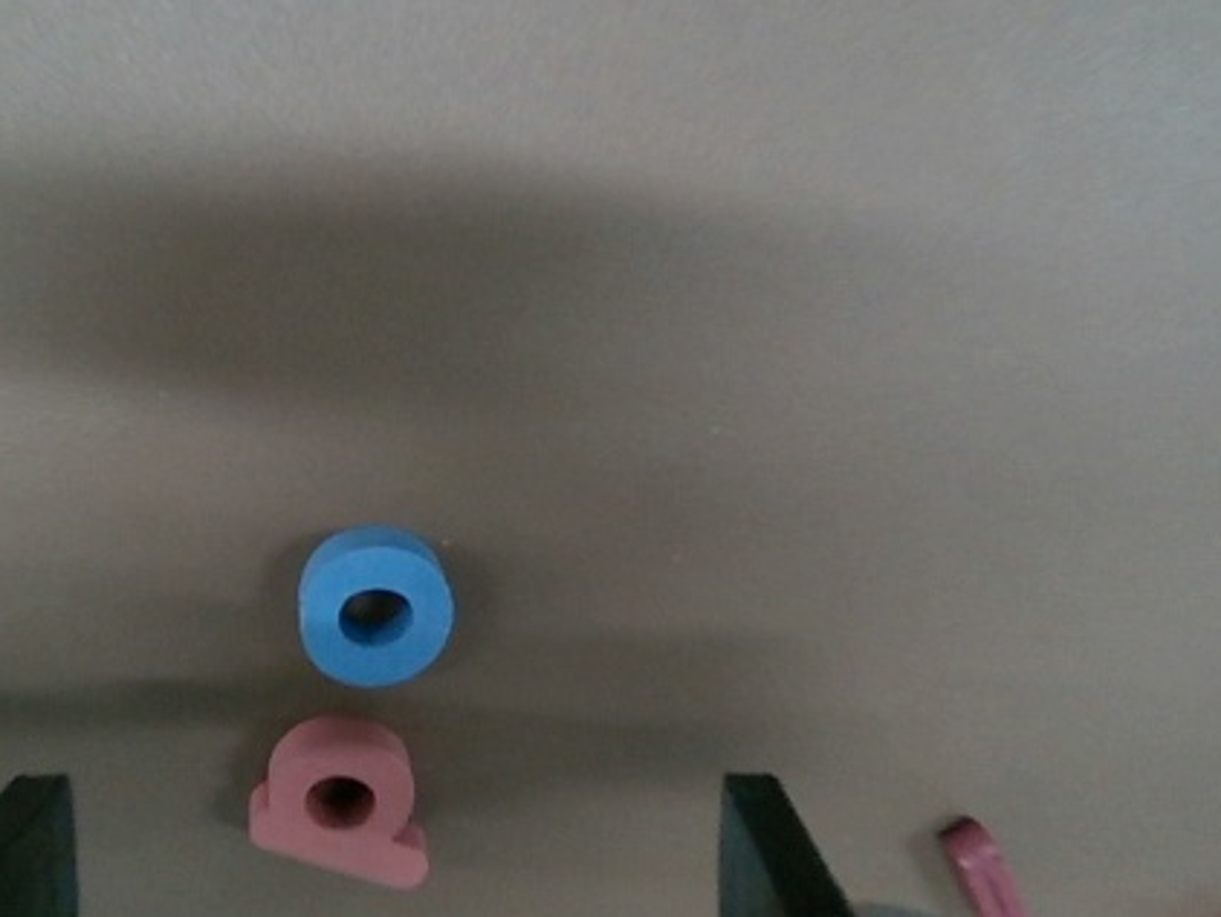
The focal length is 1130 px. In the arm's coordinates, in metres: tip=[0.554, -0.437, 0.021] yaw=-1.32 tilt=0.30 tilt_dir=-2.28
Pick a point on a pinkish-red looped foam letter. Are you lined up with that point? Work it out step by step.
Pinkish-red looped foam letter: pixel (345, 802)
Going straight down, the gripper lands at: (378, 688)
Offset right in the picture ≈ -0.007 m
Offset up in the picture ≈ -0.022 m
Picture right, in the arm's axes = (cos(yaw), sin(yaw)) = (cos(-1.32), sin(-1.32)) = (0.248, -0.969)
Picture up, in the arm's axes = (-sin(yaw), cos(yaw)) = (0.969, 0.248)
Move = offset right × picture right + offset up × picture up = -0.007 × (0.248, -0.969) + (-0.022) × (0.969, 0.248) = (-0.023, 0.001) m
New position = tip + move = (0.554, -0.437) + (-0.023, 0.001) = (0.531, -0.436) m
Length of the move = √((-0.023)² + 0.001²) = 0.023 m
Lined up (within 0.02 m)? 0.023 ≥ 0.02, so no
